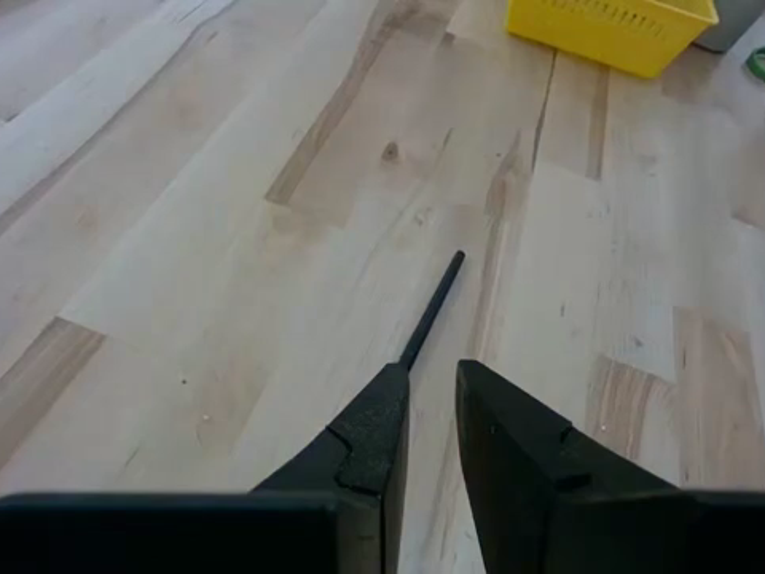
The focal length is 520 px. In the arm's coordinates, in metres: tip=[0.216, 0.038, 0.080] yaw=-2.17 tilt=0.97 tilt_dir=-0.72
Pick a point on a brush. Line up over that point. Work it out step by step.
Brush: pixel (432, 311)
Spot straight below the gripper: (366, 492)
Error right in the picture ≈ 0.027 m
Error up in the picture ≈ 0.080 m
Picture right, in the arm's axes = (cos(yaw), sin(yaw)) = (cos(-2.17), sin(-2.17)) = (-0.564, -0.826)
Picture up, in the arm's axes = (-sin(yaw), cos(yaw)) = (0.826, -0.564)
Move = error right × picture right + error up × picture up = 0.027 × (-0.564, -0.826) + 0.080 × (0.826, -0.564) = (0.051, -0.067) m
Target = tip + move = (0.216, 0.038) + (0.051, -0.067) = (0.267, -0.029) m
Length of the move = √(0.051² + (-0.067)²) = 0.084 m
Already lined up (within 0.02 m)? 0.084 ≥ 0.02, so no
